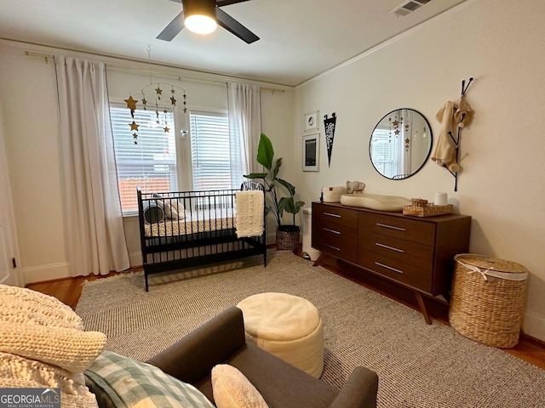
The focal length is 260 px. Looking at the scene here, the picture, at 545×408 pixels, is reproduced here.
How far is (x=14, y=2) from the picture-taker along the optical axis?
6.88ft

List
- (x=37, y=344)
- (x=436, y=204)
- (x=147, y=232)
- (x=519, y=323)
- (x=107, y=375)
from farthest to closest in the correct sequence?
1. (x=147, y=232)
2. (x=436, y=204)
3. (x=519, y=323)
4. (x=107, y=375)
5. (x=37, y=344)

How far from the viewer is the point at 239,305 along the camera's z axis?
5.42 ft

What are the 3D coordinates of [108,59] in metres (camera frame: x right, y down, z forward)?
(-1.92, -1.70, 3.09)

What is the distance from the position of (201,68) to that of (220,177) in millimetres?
1492

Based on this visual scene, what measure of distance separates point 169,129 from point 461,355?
12.4 ft

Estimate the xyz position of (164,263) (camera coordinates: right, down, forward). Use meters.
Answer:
(-1.17, 0.65, 2.86)

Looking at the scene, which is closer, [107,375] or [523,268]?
[107,375]

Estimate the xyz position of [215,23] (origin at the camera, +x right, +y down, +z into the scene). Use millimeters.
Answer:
(-391, -1249, 1818)

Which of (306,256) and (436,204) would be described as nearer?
(436,204)

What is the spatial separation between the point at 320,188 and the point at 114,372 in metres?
3.61

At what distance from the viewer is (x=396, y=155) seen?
2859 mm

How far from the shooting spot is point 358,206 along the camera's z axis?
278 cm

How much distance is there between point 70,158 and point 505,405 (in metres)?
4.15

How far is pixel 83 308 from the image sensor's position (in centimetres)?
240

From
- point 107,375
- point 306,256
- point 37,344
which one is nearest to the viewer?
point 37,344

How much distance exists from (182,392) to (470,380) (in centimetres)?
173

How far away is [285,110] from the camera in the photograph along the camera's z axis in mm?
4379

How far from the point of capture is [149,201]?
2838 mm

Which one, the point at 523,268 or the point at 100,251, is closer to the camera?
the point at 523,268

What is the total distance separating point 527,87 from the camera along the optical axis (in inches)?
75.1

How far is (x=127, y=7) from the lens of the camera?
85.2 inches

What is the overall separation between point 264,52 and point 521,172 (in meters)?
2.71
